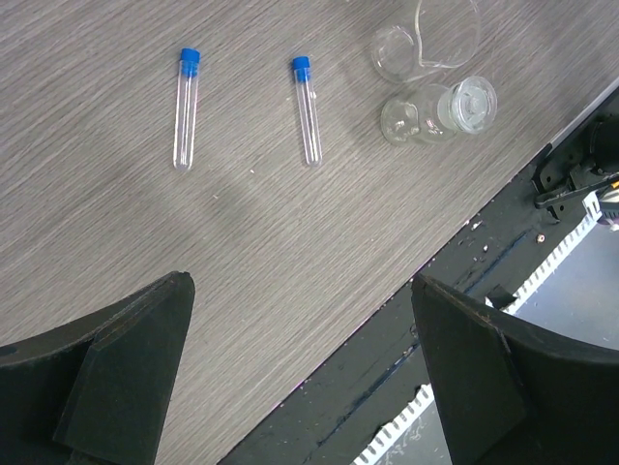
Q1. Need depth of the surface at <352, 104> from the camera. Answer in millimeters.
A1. 321 mm.

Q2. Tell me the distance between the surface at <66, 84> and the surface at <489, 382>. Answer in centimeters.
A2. 28.8 cm.

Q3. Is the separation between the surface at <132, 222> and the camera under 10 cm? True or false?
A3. False.

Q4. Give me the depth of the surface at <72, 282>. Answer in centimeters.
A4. 26.2 cm.

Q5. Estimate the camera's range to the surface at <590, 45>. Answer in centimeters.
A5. 41.4 cm.

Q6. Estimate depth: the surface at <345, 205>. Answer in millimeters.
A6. 332 mm.

